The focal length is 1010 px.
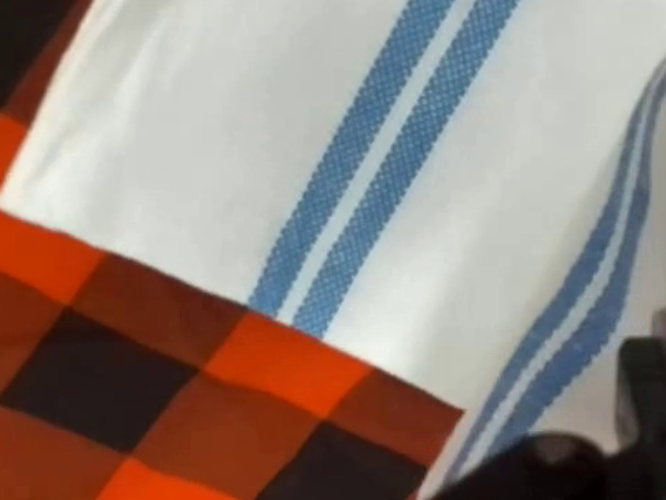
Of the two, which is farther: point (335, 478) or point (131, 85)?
point (335, 478)

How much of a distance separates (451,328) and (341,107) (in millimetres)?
73

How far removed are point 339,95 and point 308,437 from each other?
4.37 inches

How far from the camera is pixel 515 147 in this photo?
267 mm

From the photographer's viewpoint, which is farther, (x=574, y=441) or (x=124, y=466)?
(x=124, y=466)

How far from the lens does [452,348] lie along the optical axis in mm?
294

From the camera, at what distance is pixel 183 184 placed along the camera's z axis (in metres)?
0.271

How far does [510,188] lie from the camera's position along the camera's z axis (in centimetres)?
27.2

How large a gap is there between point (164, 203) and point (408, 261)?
66 mm

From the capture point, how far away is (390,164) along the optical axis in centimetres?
26.9

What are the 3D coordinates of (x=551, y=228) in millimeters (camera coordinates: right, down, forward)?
(61, -6, 277)

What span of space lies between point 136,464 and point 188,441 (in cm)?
1.8

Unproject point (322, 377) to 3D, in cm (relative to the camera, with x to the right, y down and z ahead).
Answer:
(-0.3, 3.8, 30.5)

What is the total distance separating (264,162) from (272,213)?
14 mm

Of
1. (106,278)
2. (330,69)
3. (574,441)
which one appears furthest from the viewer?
(106,278)

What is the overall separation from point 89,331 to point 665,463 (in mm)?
210

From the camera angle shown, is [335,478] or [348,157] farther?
[335,478]

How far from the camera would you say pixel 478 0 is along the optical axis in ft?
0.818

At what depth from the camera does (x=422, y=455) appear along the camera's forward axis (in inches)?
12.51

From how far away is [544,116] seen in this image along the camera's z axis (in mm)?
263

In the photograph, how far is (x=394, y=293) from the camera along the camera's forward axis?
0.940 ft

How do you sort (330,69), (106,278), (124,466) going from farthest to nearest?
(124,466) → (106,278) → (330,69)

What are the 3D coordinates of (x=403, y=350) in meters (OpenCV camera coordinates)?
(0.021, 0.029, 0.294)
